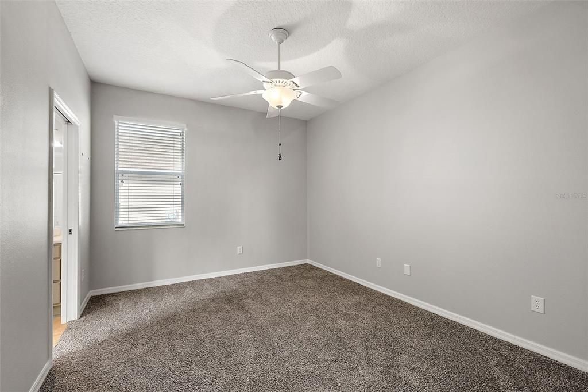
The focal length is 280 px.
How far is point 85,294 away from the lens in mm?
3205

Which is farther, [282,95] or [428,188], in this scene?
[428,188]

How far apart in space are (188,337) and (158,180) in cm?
228

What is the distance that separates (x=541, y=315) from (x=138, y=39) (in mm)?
4065

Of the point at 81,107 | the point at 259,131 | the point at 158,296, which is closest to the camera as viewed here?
the point at 81,107

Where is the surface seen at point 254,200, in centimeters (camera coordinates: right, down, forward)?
(-65, 8, 466)

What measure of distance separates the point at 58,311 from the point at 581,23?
5270mm

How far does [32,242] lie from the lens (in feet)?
5.55

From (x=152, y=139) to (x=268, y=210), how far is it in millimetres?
2024

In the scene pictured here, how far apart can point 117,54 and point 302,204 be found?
11.1 ft

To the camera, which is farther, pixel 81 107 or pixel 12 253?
pixel 81 107

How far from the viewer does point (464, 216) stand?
2.71m

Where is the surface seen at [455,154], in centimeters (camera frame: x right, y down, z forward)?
(159, -41, 279)

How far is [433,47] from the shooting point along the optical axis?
276 centimetres

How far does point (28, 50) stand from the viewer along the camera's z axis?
5.38ft

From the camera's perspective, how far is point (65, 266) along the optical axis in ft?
9.09

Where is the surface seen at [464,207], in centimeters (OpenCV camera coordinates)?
(163, 11, 271)

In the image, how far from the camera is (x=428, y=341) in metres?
2.37

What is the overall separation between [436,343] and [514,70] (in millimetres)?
2338

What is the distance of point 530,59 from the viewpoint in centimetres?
225

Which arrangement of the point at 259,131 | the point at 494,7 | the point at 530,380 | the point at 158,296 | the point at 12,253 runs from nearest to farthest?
1. the point at 12,253
2. the point at 530,380
3. the point at 494,7
4. the point at 158,296
5. the point at 259,131

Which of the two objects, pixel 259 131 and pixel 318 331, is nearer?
pixel 318 331

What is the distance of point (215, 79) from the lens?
11.2ft
